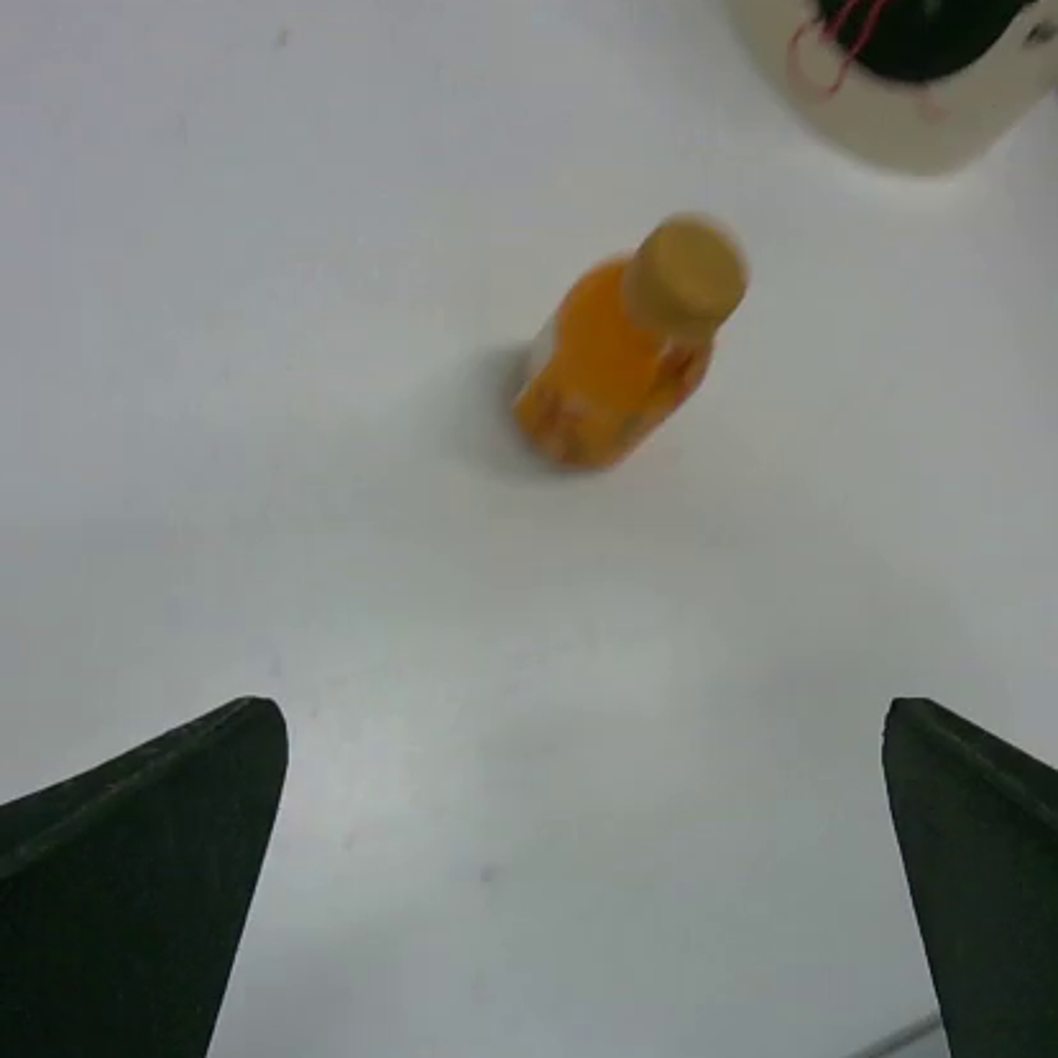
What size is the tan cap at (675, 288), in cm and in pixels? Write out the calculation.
Physical size ≈ 4.2 cm
Endpoints: (643, 321), (728, 236)
Apparent size = sqrt((728 - 643)^2 + (321 - 236)^2) = 120 px
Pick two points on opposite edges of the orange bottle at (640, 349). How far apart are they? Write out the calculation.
Physical size ≈ 5.8 cm
Endpoints: (576, 284), (686, 395)
Apparent size = sqrt((686 - 576)^2 + (395 - 284)^2) = 156 px
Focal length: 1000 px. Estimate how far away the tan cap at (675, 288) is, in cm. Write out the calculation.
Distance from the camera = focal length * physical size / apparent size = 1000 * 4.2 / 120 = 35.0 cm
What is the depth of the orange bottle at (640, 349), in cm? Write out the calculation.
Distance from the camera = focal length * physical size / apparent size = 1000 * 5.8 / 156 = 37.2 cm
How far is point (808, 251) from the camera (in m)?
0.53
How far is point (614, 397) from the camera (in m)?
0.38
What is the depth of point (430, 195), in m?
0.44
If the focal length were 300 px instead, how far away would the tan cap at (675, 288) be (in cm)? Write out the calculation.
Distance from the camera = focal length * physical size / apparent size = 300 * 4.2 / 120 = 10.5 cm
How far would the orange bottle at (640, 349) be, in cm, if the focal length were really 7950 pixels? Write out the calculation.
Distance from the camera = focal length * physical size / apparent size = 7950 * 5.8 / 156 = 295.6 cm
